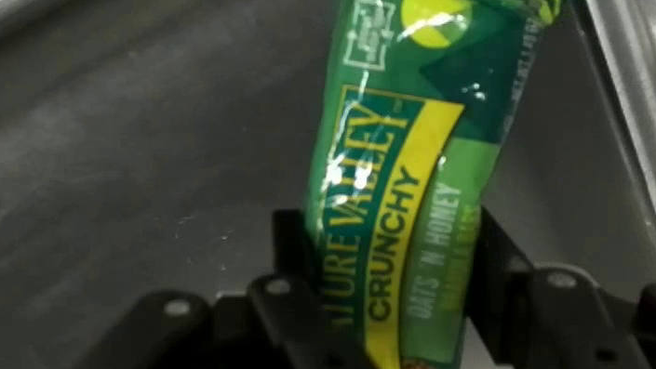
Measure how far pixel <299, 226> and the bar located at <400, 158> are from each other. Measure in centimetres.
distance from pixel <299, 226> to the bar located at <400, 158> is roughly 2.8 cm
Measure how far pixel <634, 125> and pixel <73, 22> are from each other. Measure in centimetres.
distance from pixel <634, 125> to pixel <73, 22> is roughly 24.7 cm
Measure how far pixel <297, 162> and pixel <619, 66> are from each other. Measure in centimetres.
distance from pixel <297, 162> to pixel <619, 66> is roughly 17.5 cm
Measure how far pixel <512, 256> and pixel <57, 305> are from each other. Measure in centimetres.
distance from pixel <512, 256> to pixel <57, 305> is roughly 31.0 cm
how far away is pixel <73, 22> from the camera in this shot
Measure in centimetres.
Seen from the camera, pixel <73, 22> lies at a depth of 31.9 cm.
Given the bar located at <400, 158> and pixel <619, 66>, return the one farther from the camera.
Of the bar located at <400, 158> and pixel <619, 66>, the one sitting further away is pixel <619, 66>.
